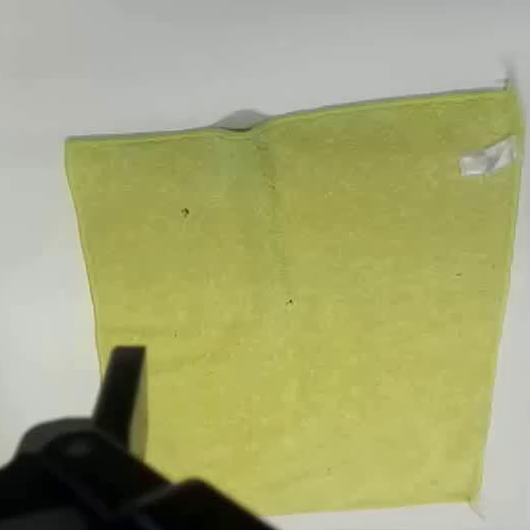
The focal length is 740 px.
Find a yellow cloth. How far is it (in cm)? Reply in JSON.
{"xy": [306, 305], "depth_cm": 55.8}
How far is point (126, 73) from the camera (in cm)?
48.1
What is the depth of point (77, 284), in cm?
55.7
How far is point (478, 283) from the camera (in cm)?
54.5
